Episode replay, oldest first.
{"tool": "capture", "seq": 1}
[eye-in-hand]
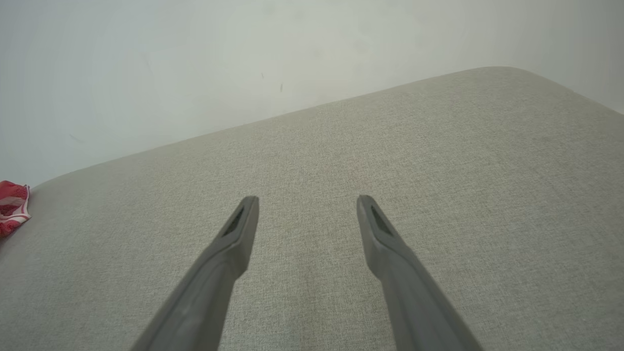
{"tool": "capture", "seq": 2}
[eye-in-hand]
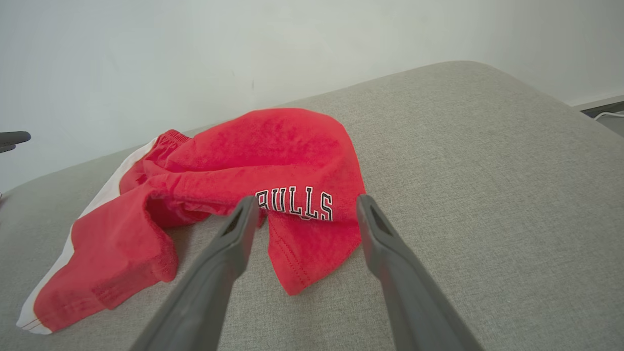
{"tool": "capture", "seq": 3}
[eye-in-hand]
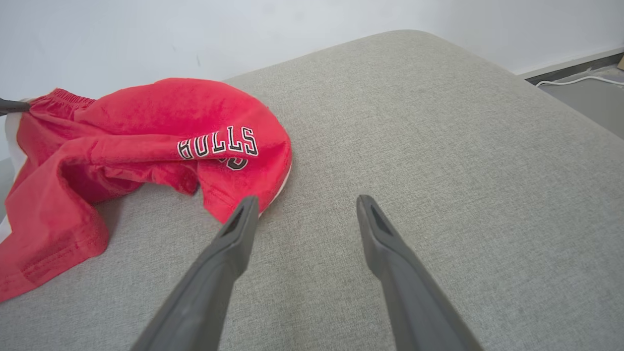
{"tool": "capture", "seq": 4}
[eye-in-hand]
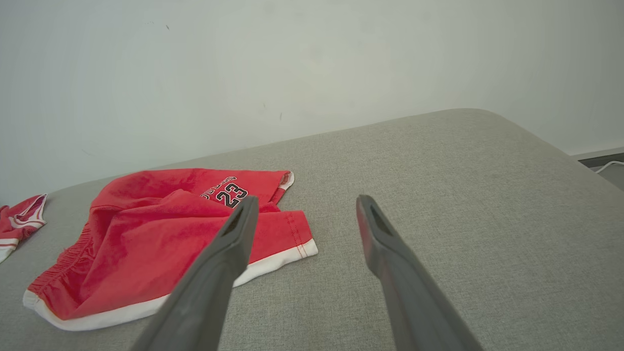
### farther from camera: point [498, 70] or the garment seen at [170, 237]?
point [498, 70]

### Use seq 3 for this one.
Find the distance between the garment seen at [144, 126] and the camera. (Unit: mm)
211

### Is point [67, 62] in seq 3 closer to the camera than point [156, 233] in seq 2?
Nope.

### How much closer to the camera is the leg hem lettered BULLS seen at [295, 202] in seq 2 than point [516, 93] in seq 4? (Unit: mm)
410

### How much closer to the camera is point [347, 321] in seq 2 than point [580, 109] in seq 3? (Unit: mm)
530

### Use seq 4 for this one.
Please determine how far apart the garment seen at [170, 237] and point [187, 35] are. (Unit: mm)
467

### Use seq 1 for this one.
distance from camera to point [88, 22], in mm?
468

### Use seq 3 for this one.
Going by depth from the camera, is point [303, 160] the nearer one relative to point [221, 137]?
Nope.

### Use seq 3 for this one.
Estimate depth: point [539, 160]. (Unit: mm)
192

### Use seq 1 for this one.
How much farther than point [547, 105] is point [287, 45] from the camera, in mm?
222

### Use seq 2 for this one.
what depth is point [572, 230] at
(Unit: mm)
172

